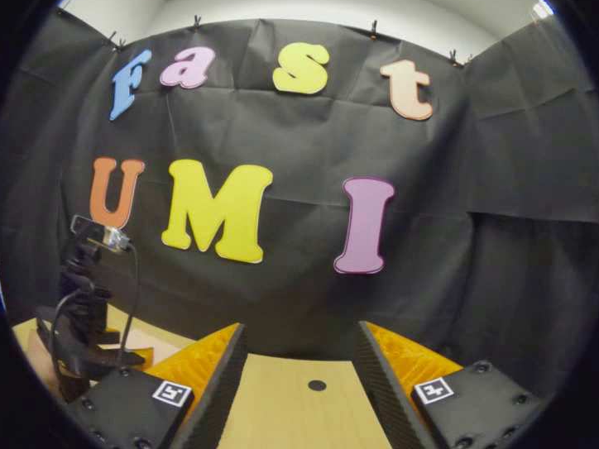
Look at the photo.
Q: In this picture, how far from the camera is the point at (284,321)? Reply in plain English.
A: I'd estimate 84.3 centimeters.
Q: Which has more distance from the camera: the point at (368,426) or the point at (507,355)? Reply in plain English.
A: Looks like the point at (507,355).
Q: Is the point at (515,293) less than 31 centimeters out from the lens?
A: no
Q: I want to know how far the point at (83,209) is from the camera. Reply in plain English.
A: The depth is 89.6 centimeters.
